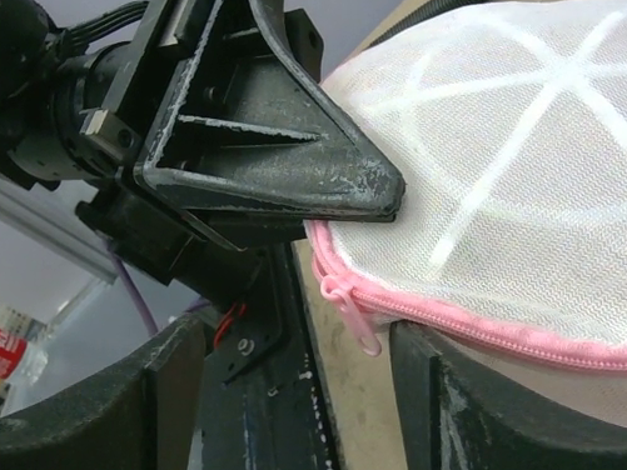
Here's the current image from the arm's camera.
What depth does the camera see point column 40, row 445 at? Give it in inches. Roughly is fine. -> Somewhere near 2 in.
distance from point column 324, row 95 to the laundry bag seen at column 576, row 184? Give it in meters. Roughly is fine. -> Roughly 0.08 m in a straight line.
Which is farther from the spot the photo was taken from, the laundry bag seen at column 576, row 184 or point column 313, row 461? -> Point column 313, row 461 is more distant.
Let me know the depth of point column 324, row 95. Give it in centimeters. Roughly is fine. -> Depth: 17 cm.
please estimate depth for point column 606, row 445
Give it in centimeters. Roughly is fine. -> Roughly 6 cm.
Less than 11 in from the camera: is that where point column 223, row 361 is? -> No.
